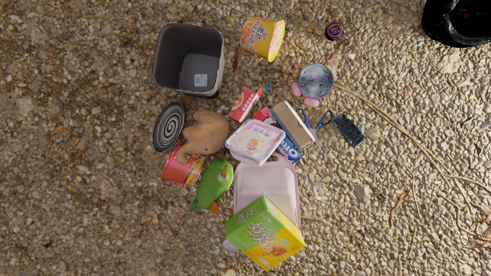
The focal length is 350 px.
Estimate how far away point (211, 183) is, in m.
1.064
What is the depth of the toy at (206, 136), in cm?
111.8
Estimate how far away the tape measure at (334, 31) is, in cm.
117.4
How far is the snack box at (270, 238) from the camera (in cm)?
107.4
